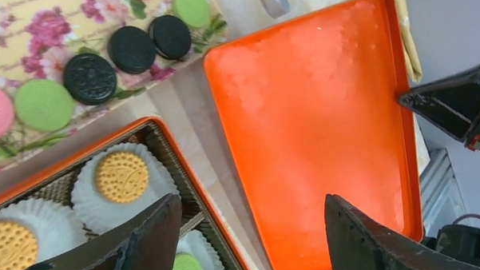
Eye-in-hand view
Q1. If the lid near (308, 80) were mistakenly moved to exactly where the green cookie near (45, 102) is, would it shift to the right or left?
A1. left

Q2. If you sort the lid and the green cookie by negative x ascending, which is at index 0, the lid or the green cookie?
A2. the lid

